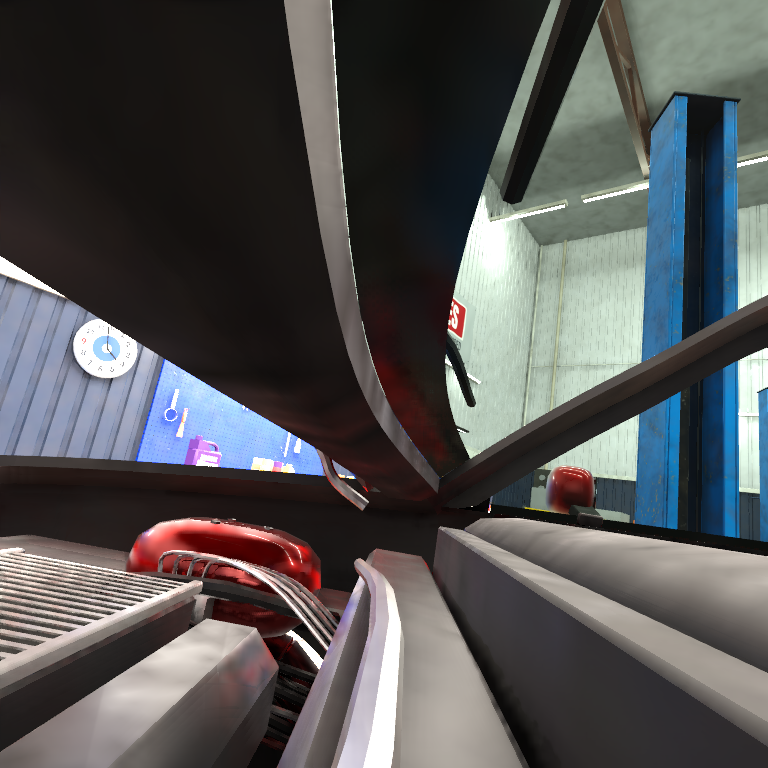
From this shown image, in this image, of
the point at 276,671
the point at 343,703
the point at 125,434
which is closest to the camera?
the point at 343,703

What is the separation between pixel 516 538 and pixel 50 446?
10.072 ft

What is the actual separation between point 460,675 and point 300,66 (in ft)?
0.847

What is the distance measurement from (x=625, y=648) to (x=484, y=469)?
2.590ft

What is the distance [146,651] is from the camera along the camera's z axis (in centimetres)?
42.1

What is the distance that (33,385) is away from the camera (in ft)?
8.823

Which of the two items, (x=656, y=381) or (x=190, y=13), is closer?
(x=190, y=13)

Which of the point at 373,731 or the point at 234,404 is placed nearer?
the point at 373,731

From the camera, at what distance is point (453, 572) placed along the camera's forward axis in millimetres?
515

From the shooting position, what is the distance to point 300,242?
0.423 feet

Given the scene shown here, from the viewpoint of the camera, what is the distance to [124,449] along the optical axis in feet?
10.043

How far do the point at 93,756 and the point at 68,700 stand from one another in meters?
0.116

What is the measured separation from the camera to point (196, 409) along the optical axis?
3.423 meters

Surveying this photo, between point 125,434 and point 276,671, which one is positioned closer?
point 276,671

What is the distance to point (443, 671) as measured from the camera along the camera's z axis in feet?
0.784

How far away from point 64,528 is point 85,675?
0.822 metres

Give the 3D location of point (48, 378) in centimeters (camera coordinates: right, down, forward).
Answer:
(-192.2, -3.2, 273.6)

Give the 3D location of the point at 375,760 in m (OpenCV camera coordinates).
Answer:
(-0.002, 0.082, 0.104)

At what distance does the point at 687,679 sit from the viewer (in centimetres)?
11.8

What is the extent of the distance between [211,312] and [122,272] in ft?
0.092

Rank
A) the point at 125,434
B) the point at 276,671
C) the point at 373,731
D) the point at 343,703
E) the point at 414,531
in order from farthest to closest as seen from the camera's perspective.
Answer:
the point at 125,434, the point at 414,531, the point at 276,671, the point at 343,703, the point at 373,731

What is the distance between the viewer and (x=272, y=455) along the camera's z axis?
3.956 m

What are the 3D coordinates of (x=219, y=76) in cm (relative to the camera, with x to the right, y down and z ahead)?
(-2.5, -4.8, 7.4)
